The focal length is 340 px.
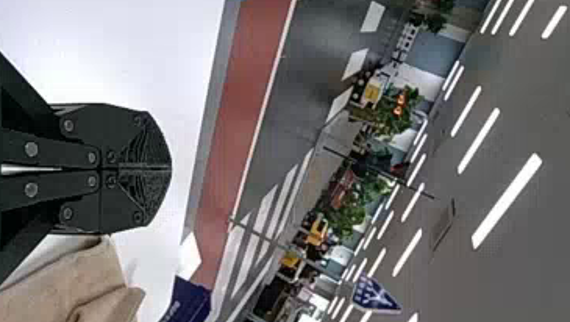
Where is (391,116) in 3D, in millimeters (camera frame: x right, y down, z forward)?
(2774, -1161, 8882)

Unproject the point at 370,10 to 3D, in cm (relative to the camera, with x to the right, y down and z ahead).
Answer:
(154.4, -271.5, 613.6)

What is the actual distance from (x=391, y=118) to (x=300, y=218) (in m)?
3.672

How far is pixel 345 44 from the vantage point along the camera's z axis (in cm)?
555.8

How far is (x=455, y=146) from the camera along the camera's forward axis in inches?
293.71

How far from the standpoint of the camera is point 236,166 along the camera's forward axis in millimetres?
3319

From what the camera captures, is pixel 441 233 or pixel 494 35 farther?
pixel 494 35

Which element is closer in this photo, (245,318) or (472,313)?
(472,313)

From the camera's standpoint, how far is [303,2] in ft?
10.299

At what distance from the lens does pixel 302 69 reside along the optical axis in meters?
3.952

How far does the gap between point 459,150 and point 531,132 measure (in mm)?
2880

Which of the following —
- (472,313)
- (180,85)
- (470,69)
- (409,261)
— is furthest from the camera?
(470,69)

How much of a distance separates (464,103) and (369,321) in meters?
5.730

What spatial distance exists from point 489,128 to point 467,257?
2579mm

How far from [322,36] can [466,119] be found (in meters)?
5.082

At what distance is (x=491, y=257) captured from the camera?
3562mm

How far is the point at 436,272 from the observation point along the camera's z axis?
4935 mm

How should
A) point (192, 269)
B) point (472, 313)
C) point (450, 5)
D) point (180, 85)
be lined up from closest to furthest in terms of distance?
point (180, 85), point (192, 269), point (472, 313), point (450, 5)

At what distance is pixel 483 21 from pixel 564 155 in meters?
10.476

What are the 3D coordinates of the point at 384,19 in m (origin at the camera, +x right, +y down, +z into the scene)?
(2.362, -3.346, 8.058)

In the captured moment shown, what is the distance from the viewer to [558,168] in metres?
3.122

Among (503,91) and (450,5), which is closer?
(503,91)

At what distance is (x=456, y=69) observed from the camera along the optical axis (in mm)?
12355
